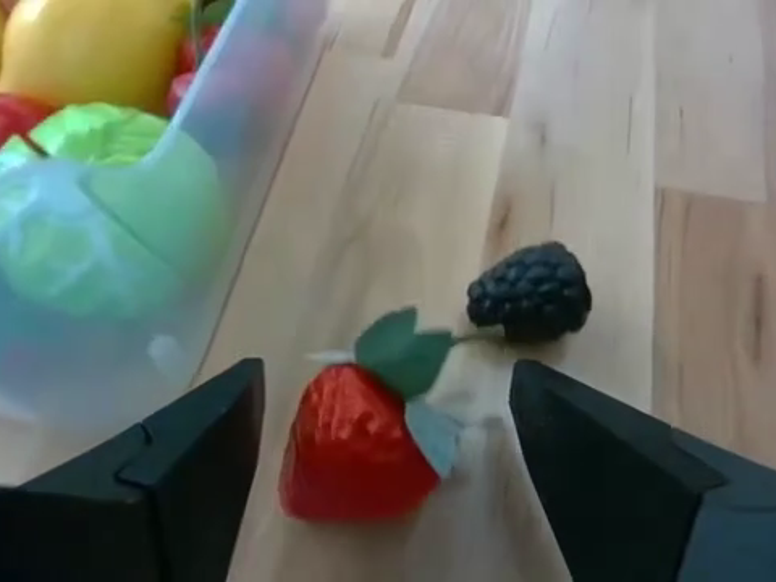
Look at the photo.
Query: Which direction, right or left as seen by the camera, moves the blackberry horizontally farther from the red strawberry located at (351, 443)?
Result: right
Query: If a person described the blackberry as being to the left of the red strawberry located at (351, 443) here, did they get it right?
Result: no
